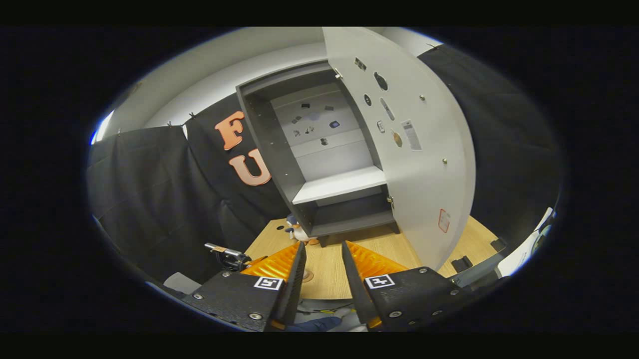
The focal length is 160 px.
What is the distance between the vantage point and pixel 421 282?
0.185 ft

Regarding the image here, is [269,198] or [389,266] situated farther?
[269,198]

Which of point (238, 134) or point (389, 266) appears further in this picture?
point (238, 134)

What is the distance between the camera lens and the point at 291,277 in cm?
8.4

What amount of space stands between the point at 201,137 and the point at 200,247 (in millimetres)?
928

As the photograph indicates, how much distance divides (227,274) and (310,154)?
0.808 metres

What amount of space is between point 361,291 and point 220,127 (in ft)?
3.746

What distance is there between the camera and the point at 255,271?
0.087 metres

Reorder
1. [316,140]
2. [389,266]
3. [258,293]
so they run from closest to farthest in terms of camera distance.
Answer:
1. [258,293]
2. [389,266]
3. [316,140]

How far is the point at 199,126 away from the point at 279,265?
127.0 centimetres

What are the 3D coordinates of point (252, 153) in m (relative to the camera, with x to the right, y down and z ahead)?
(-0.410, -0.204, 0.889)

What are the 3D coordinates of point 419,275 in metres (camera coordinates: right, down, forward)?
(0.056, 0.060, 0.063)

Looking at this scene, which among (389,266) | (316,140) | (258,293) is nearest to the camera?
(258,293)

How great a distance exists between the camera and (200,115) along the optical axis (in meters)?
0.847

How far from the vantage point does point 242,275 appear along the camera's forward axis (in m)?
0.072

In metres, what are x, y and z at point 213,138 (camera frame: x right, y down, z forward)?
(-0.723, -0.347, 0.864)

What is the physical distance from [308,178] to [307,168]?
0.064m

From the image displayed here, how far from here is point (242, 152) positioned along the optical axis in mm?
887

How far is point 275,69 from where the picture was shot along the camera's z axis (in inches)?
31.54

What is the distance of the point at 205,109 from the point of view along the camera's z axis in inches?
33.16

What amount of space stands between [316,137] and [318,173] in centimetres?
22.3

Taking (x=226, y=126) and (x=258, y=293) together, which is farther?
(x=226, y=126)

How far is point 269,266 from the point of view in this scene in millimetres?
95
